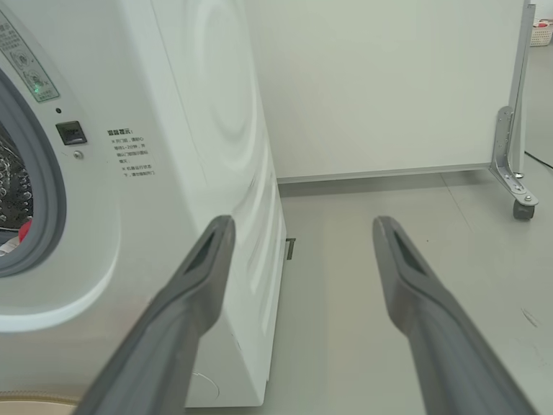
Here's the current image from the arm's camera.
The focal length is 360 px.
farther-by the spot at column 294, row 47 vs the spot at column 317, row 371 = 9.4 in
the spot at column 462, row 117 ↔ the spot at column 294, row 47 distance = 17.5 in
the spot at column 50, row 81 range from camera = 12.0 in
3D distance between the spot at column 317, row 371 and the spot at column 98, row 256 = 15.6 in
